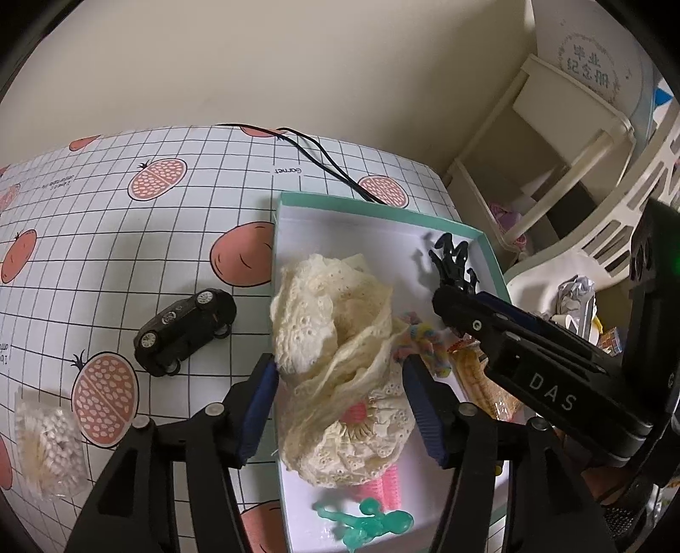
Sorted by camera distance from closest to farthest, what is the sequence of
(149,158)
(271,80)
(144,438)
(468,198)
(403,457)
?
(144,438) < (403,457) < (149,158) < (271,80) < (468,198)

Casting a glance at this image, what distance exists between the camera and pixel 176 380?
5.53 inches

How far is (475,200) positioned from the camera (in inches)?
14.62

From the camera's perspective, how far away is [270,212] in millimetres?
227

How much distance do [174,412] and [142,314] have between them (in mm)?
74

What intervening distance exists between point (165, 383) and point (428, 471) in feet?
0.65

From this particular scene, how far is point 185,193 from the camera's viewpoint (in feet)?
0.68

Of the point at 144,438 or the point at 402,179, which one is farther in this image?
the point at 402,179

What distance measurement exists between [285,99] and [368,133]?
0.15 meters

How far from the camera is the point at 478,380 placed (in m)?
0.19

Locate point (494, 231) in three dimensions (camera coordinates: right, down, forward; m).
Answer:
(0.232, -0.091, 0.333)

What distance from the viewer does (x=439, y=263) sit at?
23.0 cm

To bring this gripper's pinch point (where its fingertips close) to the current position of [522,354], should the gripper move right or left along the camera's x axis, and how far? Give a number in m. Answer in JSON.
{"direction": "right", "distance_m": 0.068}

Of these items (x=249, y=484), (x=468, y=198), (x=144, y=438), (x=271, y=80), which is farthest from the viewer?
(x=468, y=198)

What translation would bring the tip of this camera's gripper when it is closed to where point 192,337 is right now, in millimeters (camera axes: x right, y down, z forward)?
(-88, -8, 9)

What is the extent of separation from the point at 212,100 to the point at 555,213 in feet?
2.56

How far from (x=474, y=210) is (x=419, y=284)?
246 mm

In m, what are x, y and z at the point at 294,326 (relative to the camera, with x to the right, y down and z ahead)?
(-0.018, 0.013, 0.104)

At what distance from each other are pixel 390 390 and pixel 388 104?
16.21 inches

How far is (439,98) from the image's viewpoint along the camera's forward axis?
0.32 meters

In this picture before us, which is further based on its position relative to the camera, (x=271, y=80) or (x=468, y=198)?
(x=468, y=198)

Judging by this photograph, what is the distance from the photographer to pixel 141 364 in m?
0.12

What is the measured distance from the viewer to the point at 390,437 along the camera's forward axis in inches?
4.00

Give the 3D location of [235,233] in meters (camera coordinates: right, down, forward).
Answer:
(-0.087, -0.050, 0.204)

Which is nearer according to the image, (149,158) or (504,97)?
(149,158)

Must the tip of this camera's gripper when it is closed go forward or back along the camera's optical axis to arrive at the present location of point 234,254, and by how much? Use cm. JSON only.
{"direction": "forward", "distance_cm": 6.6}

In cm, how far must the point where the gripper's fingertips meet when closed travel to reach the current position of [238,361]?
7.4
